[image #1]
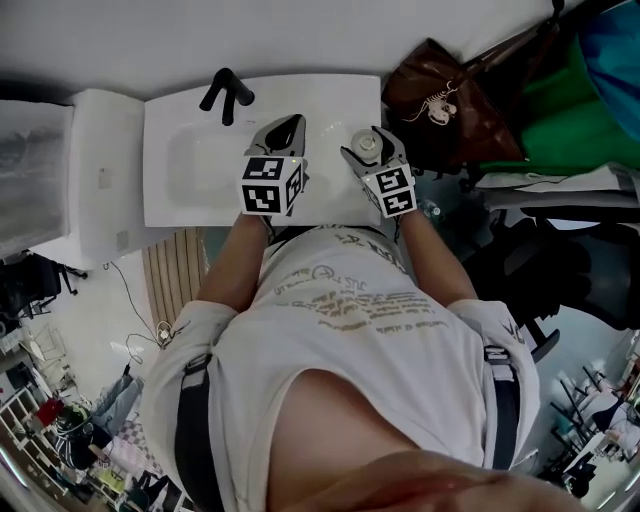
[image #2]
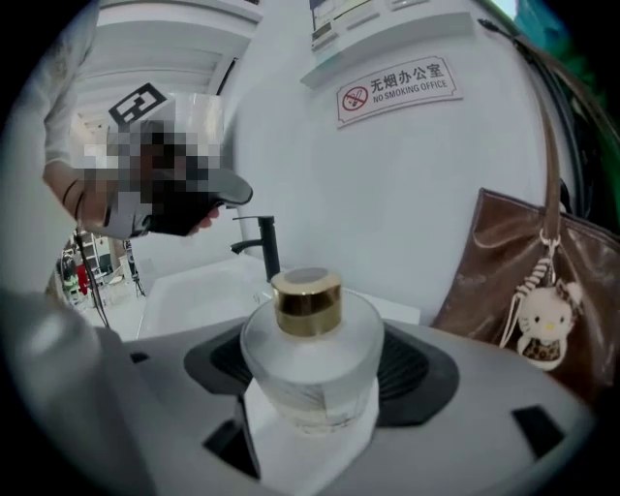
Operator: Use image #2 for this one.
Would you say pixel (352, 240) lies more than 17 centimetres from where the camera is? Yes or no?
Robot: yes
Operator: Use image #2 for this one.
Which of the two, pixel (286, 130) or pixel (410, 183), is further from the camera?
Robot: pixel (286, 130)
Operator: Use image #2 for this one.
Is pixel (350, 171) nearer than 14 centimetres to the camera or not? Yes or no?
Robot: no
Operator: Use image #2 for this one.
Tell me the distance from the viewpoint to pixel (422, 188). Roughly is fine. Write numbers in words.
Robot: nineteen centimetres
